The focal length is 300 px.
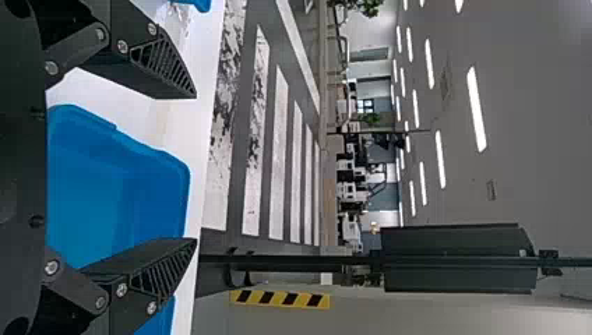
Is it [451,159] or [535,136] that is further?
[451,159]

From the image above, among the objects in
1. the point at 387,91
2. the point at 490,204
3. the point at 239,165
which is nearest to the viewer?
the point at 239,165

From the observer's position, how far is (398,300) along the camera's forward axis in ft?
6.910

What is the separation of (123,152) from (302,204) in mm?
4677

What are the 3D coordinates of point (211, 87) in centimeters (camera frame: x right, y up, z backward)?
(-21.8, 19.5, -74.6)

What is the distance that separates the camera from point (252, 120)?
3.045 meters

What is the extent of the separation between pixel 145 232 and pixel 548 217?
11.238 ft

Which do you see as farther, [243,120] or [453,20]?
[453,20]

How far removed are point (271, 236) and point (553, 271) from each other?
258.1 cm

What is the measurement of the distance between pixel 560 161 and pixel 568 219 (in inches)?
19.72

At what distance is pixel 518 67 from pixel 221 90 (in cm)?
310.0

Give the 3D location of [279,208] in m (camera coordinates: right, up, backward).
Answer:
(-0.255, -0.536, -3.837)

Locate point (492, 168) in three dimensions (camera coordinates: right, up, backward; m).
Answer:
(2.429, -0.024, -3.808)

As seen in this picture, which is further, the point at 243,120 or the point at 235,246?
the point at 243,120

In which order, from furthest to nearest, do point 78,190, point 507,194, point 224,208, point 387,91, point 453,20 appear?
point 387,91
point 453,20
point 507,194
point 224,208
point 78,190

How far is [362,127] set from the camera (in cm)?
695.6

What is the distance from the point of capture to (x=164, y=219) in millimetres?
473

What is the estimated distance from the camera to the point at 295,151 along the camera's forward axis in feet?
15.595

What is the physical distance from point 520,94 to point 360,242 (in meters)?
4.903

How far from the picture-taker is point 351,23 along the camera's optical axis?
284.91 inches

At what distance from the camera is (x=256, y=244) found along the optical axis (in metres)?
2.998

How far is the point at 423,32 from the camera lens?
6496mm

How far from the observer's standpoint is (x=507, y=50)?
134.97 inches
